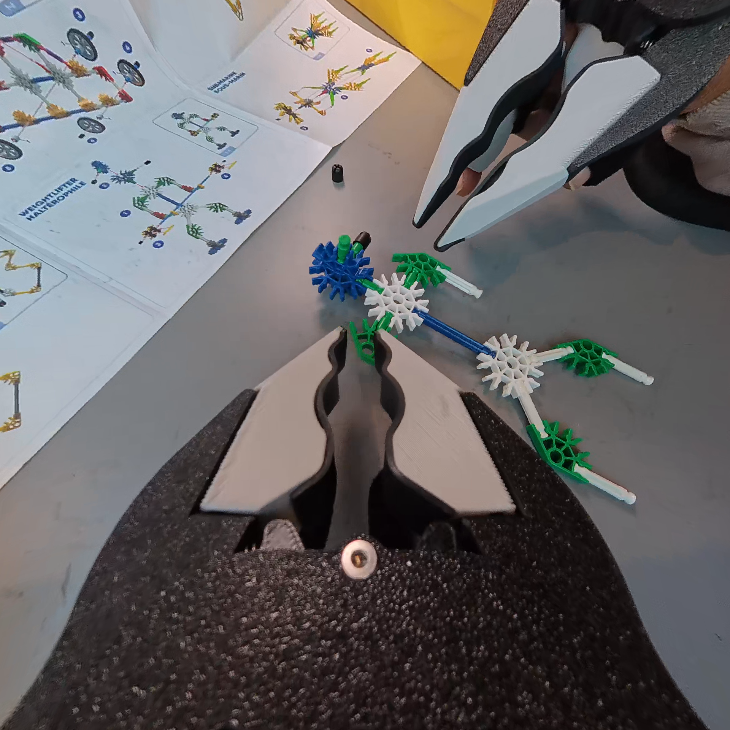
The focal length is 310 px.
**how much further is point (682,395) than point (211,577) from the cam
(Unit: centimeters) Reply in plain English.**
Along the optical axis, point (682,395) is offset behind point (211,577) by 13.9 cm.

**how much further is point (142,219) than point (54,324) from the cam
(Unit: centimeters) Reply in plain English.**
Along the optical axis, point (142,219) is offset behind point (54,324) by 3.6 cm.

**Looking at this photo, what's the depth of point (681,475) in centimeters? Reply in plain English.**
The camera's distance to point (681,475) comes out to 16.9 cm.

